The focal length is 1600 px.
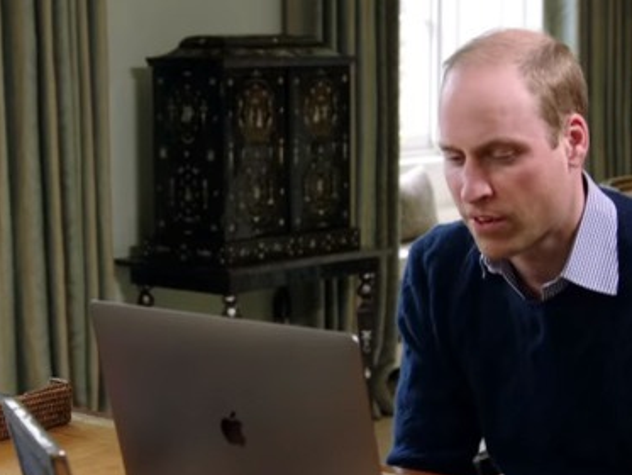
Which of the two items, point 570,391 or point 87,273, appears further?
point 87,273

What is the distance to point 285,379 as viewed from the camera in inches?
71.9

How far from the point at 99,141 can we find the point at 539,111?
8.16 feet

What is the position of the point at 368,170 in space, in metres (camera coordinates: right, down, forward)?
(0.18, -0.23, 5.49)

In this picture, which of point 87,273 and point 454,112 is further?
point 87,273

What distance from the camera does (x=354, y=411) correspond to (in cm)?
178

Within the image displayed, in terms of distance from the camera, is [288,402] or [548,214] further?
[548,214]

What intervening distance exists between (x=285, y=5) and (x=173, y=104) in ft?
2.77

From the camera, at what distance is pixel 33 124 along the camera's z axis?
14.2ft

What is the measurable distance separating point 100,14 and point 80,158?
417mm

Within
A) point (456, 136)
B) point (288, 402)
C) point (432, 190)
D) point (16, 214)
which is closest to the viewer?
point (288, 402)

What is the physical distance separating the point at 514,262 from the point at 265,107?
239 centimetres

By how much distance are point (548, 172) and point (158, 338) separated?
63 centimetres

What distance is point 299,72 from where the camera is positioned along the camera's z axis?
480 cm

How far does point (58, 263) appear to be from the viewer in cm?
440

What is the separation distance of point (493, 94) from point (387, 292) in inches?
133

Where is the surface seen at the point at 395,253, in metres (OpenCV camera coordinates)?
(0.28, 0.06, 5.57)

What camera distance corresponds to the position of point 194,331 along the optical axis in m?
1.91

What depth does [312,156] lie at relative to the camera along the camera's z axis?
489 cm

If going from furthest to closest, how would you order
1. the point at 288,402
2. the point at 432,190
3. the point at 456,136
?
the point at 432,190
the point at 456,136
the point at 288,402

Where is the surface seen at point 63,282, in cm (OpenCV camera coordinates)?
(-70, 12, 443)

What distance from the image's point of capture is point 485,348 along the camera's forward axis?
2432 millimetres

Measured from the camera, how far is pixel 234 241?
15.1 ft
